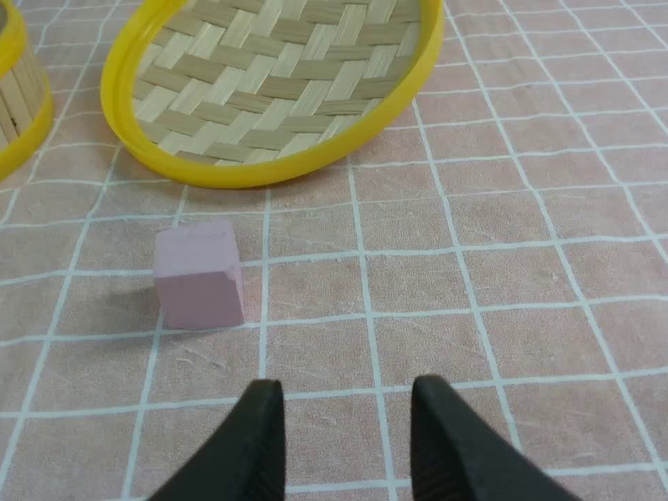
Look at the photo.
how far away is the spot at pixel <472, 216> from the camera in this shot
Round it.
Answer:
34 cm
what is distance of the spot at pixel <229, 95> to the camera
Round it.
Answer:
42 cm
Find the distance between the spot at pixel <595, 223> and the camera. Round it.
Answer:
33 cm
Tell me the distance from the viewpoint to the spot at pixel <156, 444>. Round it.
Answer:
24 cm
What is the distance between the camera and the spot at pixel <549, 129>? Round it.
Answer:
40 cm
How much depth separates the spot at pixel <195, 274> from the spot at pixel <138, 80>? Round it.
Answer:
17 cm
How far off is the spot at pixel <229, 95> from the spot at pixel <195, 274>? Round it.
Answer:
20 cm
